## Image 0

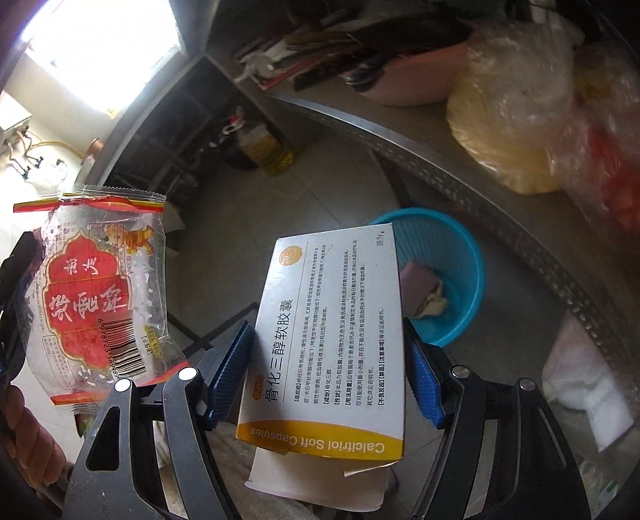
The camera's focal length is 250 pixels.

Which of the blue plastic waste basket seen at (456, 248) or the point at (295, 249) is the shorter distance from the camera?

the point at (295, 249)

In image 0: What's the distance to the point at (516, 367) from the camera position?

0.376 m

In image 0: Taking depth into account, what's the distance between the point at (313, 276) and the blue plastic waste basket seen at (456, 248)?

0.375 m

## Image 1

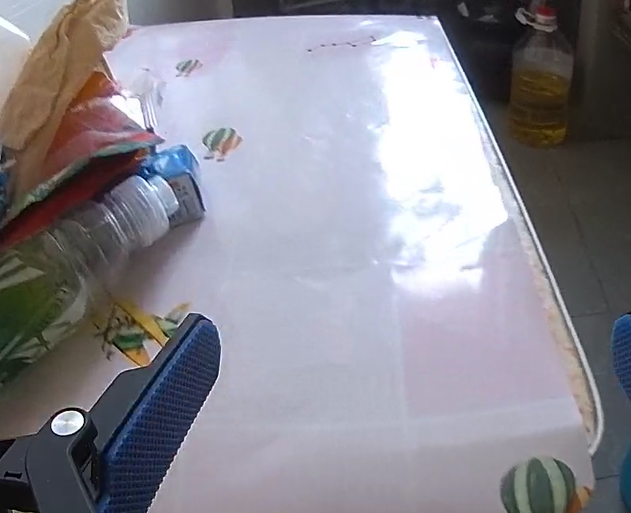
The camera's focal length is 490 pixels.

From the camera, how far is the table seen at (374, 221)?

0.288 m

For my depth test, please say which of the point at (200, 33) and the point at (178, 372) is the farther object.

the point at (200, 33)

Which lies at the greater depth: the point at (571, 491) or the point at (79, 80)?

the point at (79, 80)

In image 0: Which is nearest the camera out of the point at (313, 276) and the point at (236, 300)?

the point at (313, 276)

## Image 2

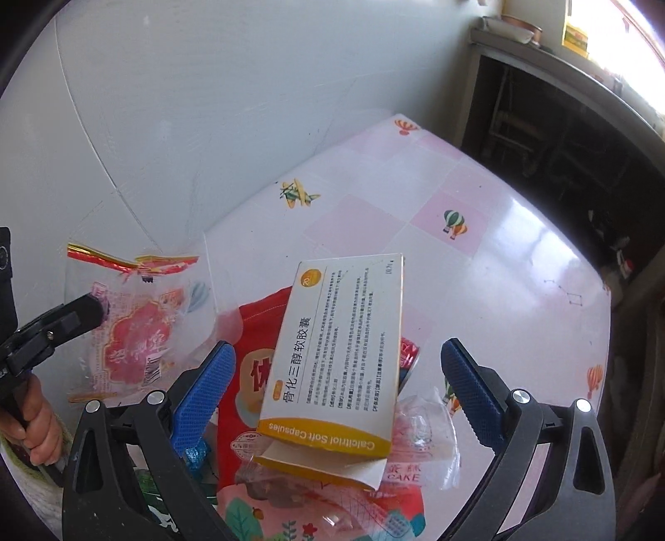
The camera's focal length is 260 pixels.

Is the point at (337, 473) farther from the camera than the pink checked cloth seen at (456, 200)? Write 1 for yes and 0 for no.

0

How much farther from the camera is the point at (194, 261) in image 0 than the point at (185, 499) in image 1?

0.983 m

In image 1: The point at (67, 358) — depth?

0.249 m

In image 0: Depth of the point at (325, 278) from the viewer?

0.116 m

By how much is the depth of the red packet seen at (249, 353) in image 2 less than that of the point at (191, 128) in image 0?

0.921 m

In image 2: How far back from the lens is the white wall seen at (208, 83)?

0.224 m

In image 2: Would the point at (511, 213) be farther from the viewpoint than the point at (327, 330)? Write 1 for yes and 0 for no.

1

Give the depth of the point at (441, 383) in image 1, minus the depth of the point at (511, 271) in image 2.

-0.065 m

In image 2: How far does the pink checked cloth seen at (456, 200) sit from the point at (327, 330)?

0.304 m

